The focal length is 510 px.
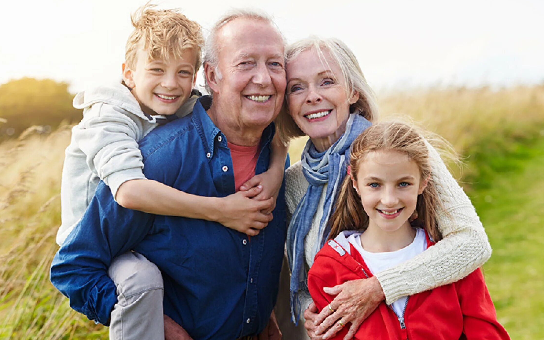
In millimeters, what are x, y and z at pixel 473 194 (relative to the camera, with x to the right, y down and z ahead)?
(3281, 399, 8422)

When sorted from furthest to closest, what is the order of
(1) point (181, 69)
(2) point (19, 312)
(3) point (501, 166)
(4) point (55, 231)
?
1. (3) point (501, 166)
2. (4) point (55, 231)
3. (2) point (19, 312)
4. (1) point (181, 69)

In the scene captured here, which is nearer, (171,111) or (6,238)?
(171,111)

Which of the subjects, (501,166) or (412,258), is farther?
(501,166)

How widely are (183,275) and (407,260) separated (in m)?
1.11

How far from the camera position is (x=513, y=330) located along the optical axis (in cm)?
537

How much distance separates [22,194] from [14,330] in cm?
97

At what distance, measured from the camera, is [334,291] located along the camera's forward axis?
2.44 meters

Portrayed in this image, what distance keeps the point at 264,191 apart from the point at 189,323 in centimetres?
79

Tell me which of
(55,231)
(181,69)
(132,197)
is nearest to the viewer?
(132,197)

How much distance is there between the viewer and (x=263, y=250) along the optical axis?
282 cm

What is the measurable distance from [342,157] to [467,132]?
7.55m

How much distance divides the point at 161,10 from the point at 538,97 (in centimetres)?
1261

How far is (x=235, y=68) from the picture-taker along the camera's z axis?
8.88 feet

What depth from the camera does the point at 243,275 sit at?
8.98 feet

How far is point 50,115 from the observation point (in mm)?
12375

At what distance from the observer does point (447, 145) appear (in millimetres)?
2898

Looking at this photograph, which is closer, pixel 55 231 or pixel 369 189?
pixel 369 189

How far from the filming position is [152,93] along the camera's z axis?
279 centimetres

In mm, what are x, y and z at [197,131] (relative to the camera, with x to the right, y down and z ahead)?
(-398, -206, 2732)

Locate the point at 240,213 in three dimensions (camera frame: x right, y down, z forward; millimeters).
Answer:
(-162, 223, 2633)

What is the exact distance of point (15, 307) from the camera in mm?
3603

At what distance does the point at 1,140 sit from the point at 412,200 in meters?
10.8
